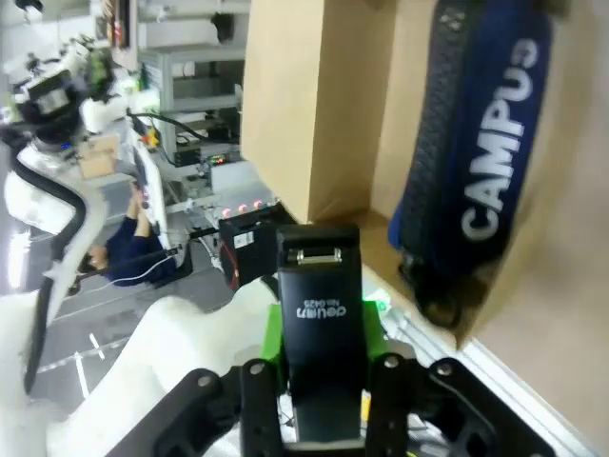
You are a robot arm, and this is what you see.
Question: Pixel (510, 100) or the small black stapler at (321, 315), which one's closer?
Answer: small black stapler at (321, 315)

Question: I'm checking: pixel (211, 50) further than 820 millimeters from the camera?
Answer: yes

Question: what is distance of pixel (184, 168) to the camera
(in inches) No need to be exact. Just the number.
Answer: 79

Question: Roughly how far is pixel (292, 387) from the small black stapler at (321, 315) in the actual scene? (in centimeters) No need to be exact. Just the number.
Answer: 3

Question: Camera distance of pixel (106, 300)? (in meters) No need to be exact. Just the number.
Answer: 3.17

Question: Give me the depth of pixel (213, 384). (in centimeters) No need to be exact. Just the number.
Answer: 11

